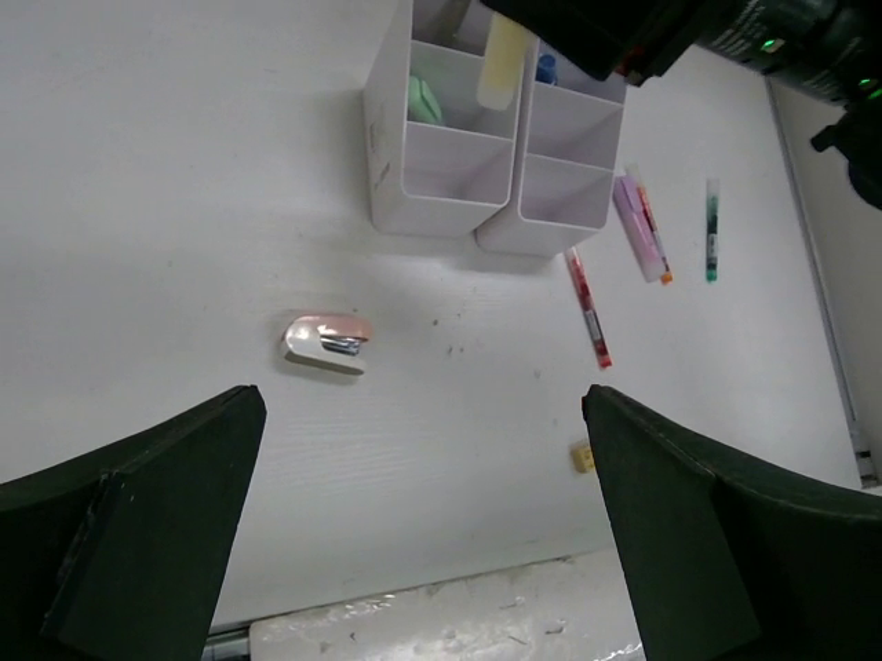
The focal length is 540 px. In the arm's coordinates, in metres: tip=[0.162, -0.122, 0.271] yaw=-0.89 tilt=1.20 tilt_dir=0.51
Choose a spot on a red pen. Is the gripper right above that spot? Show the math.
Red pen: at (573, 262)
Spot straight below the gripper: (285, 455)
Error right in the picture ≈ 0.265 m
Error up in the picture ≈ 0.195 m
Picture right, in the arm's axes = (cos(yaw), sin(yaw)) = (cos(-0.89), sin(-0.89)) = (0.629, -0.777)
Picture up, in the arm's axes = (-sin(yaw), cos(yaw)) = (0.777, 0.629)
Move = error right × picture right + error up × picture up = 0.265 × (0.629, -0.777) + 0.195 × (0.777, 0.629) = (0.318, -0.083) m
New position = tip + move = (0.162, -0.122) + (0.318, -0.083) = (0.480, -0.205) m
Length of the move = √(0.318² + (-0.083)²) = 0.329 m
Lined up (within 0.02 m)? 0.329 ≥ 0.02, so no
